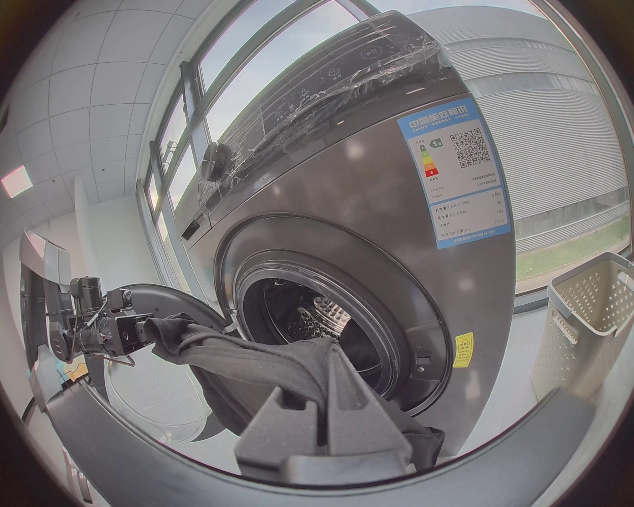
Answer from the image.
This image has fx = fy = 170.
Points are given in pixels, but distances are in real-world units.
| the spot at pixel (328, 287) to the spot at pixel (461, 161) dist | 17.4 centimetres |
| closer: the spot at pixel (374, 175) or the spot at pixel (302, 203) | the spot at pixel (374, 175) |
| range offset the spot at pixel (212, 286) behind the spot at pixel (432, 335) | 20.9 centimetres |
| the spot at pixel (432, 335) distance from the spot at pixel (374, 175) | 16.9 centimetres |
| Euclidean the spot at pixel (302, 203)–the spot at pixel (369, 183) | 6.9 centimetres |
